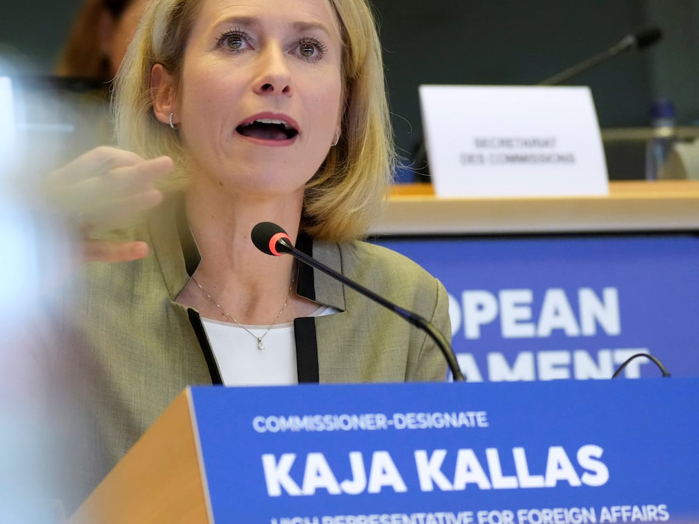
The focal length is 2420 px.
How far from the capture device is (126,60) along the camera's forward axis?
3242 millimetres

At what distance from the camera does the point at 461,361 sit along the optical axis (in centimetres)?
437

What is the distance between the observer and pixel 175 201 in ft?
10.1

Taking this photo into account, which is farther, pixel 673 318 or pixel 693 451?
pixel 673 318

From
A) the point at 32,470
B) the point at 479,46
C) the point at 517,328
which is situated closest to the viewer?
the point at 32,470

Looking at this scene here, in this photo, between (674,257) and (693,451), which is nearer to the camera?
(693,451)

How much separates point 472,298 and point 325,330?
1.55 m

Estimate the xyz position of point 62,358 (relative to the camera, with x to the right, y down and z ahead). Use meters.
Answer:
(-0.32, 0.11, 2.73)

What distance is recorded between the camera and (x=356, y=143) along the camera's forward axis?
129 inches

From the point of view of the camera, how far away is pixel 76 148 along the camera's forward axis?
3693 millimetres

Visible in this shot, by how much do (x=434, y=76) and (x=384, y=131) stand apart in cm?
780

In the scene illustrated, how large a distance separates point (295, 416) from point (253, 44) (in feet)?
4.57

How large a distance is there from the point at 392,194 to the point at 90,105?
73 centimetres

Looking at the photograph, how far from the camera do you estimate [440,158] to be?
14.9ft

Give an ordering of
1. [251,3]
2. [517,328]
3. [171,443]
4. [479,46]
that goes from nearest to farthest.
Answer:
1. [171,443]
2. [251,3]
3. [517,328]
4. [479,46]

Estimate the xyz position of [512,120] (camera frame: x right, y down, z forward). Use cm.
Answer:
(32, -27, 467)

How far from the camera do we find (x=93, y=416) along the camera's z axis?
265 cm

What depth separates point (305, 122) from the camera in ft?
9.48

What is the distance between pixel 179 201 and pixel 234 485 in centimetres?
159

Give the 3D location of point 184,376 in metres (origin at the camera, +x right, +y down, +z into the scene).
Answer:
(-0.19, 0.13, 2.72)

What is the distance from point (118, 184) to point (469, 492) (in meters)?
0.63

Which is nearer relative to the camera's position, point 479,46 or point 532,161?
point 532,161

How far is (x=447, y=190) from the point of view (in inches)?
177
